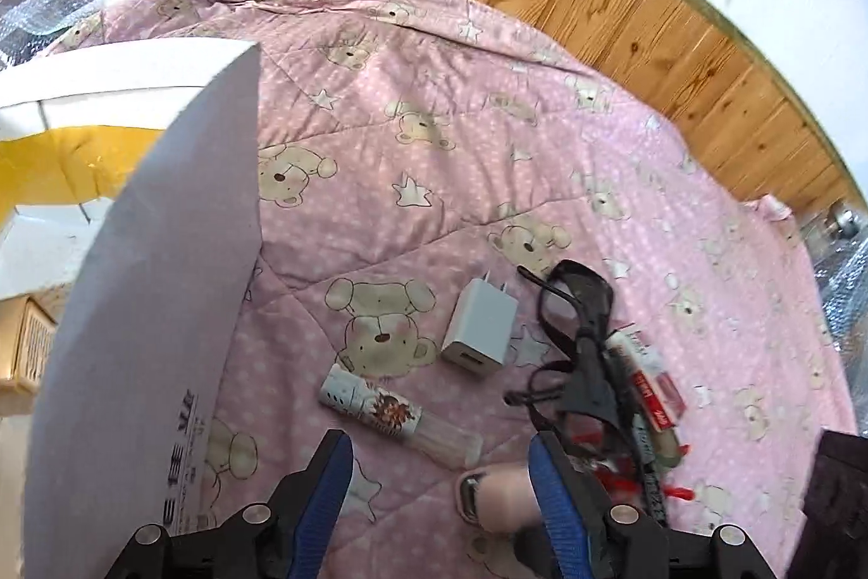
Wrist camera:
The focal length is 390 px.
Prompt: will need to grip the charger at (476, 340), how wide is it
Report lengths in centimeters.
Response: about 3.2 cm

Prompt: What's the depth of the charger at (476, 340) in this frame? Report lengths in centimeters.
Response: about 19.3 cm

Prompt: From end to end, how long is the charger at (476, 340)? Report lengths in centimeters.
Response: about 4.8 cm

